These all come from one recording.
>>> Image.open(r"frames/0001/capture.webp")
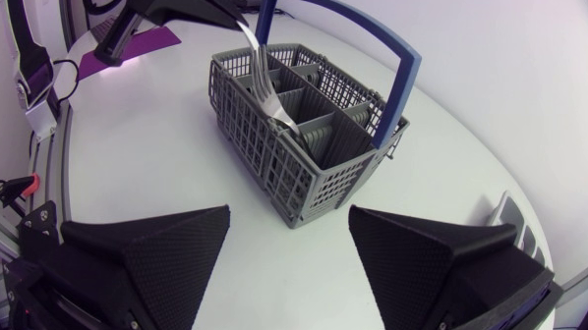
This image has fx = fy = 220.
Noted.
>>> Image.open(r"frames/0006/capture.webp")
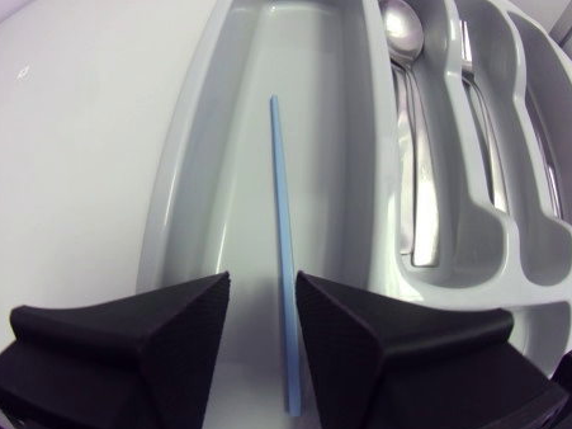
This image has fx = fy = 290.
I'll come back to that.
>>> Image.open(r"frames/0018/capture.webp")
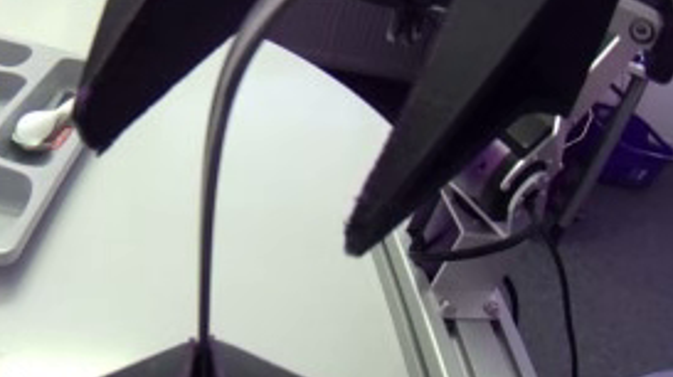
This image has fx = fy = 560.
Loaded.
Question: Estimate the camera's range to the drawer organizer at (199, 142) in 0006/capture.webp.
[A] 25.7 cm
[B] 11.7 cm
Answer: B

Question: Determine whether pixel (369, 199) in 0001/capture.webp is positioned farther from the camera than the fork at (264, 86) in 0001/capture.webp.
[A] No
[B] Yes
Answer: B

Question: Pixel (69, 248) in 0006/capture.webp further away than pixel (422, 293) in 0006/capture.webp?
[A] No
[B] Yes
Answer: B

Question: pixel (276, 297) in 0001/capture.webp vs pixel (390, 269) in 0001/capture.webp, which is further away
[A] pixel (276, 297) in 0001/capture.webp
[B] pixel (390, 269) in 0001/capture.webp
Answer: A

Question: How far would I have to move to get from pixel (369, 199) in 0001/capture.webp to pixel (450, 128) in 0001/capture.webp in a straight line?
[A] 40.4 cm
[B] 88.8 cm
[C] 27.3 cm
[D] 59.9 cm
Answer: A

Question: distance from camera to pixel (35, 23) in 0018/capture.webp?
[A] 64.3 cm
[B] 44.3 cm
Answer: A

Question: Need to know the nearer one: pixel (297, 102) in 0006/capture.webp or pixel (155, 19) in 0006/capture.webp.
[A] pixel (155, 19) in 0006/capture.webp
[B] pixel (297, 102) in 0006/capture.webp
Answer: B

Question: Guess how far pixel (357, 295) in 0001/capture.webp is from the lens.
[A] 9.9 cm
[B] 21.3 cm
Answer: B

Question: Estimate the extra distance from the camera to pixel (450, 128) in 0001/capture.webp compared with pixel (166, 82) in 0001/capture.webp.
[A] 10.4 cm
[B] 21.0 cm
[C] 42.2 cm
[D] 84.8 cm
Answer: A

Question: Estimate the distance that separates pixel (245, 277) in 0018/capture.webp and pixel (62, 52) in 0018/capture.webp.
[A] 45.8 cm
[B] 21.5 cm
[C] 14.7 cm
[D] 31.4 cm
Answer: D

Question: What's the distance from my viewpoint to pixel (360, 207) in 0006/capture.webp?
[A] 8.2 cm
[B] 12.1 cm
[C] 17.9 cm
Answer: B

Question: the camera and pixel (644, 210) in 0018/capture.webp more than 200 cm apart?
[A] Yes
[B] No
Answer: A

